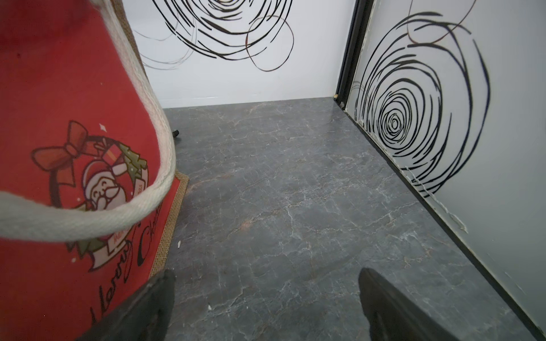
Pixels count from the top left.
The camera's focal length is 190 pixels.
Relative to the camera, pixel (303,141) sits at a depth of thirty-nine centimetres.
The actual distance between pixel (199,213) and pixel (455,289) is close to thirty centimetres.
Pixel (361,34) and pixel (403,194) are thirty-nine centimetres apart.
Ranking pixel (286,285) and pixel (199,213) by depth, the farther comes out as pixel (199,213).
